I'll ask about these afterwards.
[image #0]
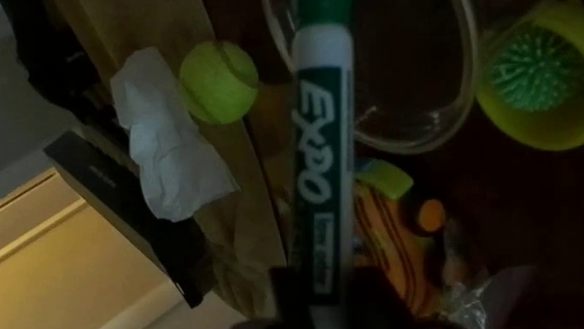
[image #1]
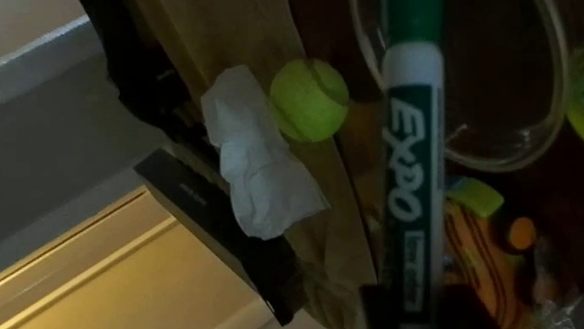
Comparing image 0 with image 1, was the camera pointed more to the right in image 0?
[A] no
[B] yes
[B]
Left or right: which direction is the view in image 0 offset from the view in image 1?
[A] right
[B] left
[A]
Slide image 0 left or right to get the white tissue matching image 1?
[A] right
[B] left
[A]
